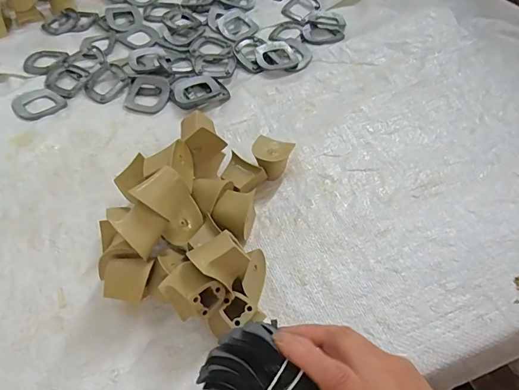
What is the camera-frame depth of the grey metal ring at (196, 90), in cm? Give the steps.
Edges: (170, 98), (224, 85)
True span across the view ≈ 7.7 cm
Apparent span = √((224 − 170)² + (98 − 85)²) = 56 px
Focal length ≈ 390 px
Distance from the camera = focal length × true span / apparent span = 390 × 7.7 / 56 = 53.6 cm
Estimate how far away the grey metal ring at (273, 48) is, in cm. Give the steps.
Edges: (255, 57), (296, 54)
True span across the view ≈ 6.1 cm
Apparent span = √((296 − 255)² + (57 − 54)²) = 41 px
Distance from the camera = focal length × true span / apparent span = 390 × 6.1 / 41 = 58.0 cm
